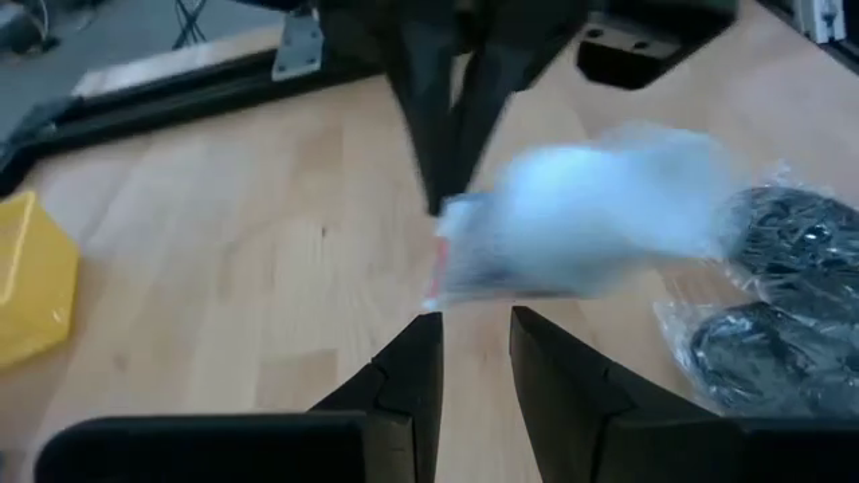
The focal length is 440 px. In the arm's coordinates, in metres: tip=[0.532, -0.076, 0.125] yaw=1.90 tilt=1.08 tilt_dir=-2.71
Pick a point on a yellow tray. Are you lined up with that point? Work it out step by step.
Yellow tray: pixel (36, 248)
Going straight down, the gripper lands at: (506, 459)
Gap right in the image ≈ -0.301 m
Gap up in the image ≈ 0.137 m
Image right, in the arm's axes = (cos(yaw), sin(yaw)) = (cos(1.90), sin(1.90)) = (-0.323, 0.946)
Image up, in the arm's axes = (-sin(yaw), cos(yaw)) = (-0.946, -0.323)
Move = gap right × image right + gap up × image up = -0.301 × (-0.323, 0.946) + 0.137 × (-0.946, -0.323) = (-0.032, -0.329) m
Goal = tip + move = (0.532, -0.076) + (-0.032, -0.329) = (0.500, -0.405) m
Distance to move = √((-0.032)² + (-0.329)²) = 0.331 m
Lined up (within 0.02 m)? 0.331 ≥ 0.02, so no
